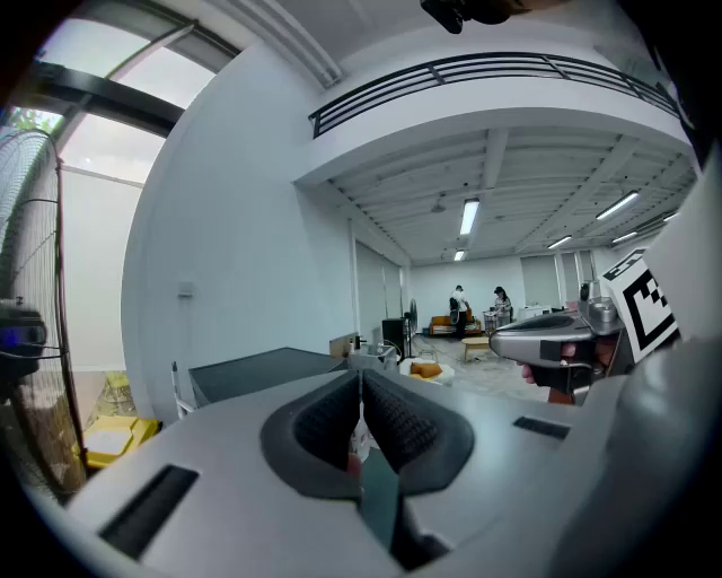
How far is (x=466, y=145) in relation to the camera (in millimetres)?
1400

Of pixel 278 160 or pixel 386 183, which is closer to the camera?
pixel 278 160

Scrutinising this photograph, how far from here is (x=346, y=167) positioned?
4.956ft

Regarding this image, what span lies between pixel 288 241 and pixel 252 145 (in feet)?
3.241

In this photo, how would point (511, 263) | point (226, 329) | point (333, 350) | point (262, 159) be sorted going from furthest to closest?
point (511, 263) > point (333, 350) > point (262, 159) > point (226, 329)

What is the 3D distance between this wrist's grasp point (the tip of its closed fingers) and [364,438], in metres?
1.354

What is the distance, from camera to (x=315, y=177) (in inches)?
63.60

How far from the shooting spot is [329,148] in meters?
1.402

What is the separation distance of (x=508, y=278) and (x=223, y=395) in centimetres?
834.7

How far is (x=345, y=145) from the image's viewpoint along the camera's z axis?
1311 mm

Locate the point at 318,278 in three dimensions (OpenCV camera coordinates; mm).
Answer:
(-480, -100, 1930)

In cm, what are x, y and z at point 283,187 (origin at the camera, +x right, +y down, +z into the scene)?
(-77.2, -99.9, 149.7)

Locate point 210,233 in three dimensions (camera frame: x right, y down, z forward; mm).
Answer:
(-1005, -362, 900)

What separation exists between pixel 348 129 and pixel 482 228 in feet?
13.408

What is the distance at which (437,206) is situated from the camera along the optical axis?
217.6 centimetres

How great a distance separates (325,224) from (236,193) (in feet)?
3.878

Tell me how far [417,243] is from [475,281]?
3.419 meters

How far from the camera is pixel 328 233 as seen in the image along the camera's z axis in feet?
7.178

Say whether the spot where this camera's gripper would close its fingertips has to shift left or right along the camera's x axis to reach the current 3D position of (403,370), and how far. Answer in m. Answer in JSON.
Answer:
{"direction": "right", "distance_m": 0.720}

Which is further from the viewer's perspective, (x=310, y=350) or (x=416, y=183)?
(x=416, y=183)

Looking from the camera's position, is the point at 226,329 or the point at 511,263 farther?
the point at 511,263

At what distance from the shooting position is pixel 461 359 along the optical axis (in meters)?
3.653

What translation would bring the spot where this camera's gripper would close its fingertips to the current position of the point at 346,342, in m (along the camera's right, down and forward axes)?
(-0.190, 0.700, 2.128)

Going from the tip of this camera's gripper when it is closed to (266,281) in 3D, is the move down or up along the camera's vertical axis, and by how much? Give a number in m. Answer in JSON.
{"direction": "up", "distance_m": 0.097}

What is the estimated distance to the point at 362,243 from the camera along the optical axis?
3580 millimetres

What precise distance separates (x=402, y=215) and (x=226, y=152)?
9.595ft

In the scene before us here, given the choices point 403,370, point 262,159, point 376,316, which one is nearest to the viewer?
point 262,159
